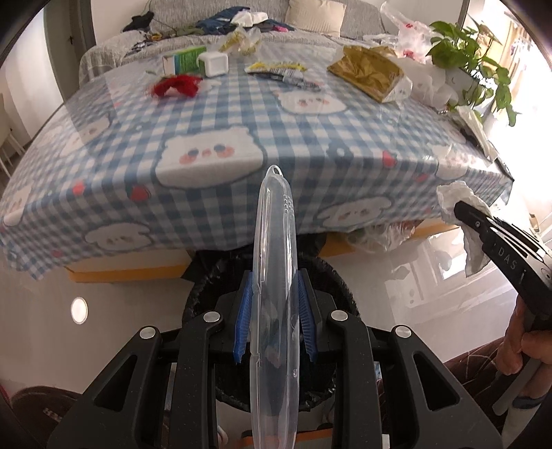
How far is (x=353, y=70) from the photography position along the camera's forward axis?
0.325 metres

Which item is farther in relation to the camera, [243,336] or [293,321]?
[293,321]

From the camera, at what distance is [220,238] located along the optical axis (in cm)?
27.6

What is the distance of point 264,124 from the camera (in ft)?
0.683

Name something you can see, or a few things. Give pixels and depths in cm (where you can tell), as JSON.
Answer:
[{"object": "tissue", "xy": [459, 198]}, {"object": "leafy plant", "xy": [473, 58]}, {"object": "table", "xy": [214, 114], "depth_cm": 21.6}, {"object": "pale glossy floor", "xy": [120, 311], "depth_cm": 49.1}, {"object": "long clear plastic case", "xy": [274, 294]}, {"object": "gold bag", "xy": [367, 70], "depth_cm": 30.4}]

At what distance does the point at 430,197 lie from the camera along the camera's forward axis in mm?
291

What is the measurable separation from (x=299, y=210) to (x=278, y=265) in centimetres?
14.3

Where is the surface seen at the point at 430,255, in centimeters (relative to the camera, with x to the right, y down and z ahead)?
(64.7, 11.7, 70.5)

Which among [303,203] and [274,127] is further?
[303,203]

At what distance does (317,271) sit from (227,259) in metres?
0.152

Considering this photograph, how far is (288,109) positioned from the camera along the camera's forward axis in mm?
231

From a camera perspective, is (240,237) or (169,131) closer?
(169,131)

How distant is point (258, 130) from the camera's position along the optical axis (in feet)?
0.664

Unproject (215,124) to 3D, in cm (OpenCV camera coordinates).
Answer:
(-6.3, -11.0, 20.4)

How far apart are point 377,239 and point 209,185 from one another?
37.2 centimetres

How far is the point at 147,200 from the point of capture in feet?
0.609

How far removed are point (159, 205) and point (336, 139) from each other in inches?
7.81

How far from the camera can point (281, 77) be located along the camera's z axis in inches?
10.75
